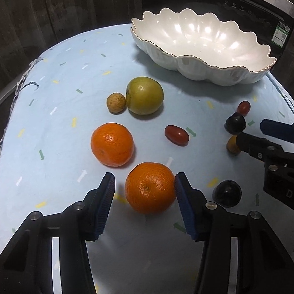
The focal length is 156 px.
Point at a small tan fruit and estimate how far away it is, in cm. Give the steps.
Location: (115, 102)
Endpoints: (111, 94), (121, 112)
Size in the image = √((121 − 111)² + (112 − 94)²) = 21 px
Physical size ≈ 2.7 cm
Depth = focal length × physical size ÷ size in the image = 156 × 2.7 ÷ 21 = 20.1 cm
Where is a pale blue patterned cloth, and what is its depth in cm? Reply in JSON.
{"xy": [64, 86], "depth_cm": 23.5}
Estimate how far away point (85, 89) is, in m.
0.228
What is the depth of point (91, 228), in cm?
6.2
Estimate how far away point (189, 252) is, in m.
0.114
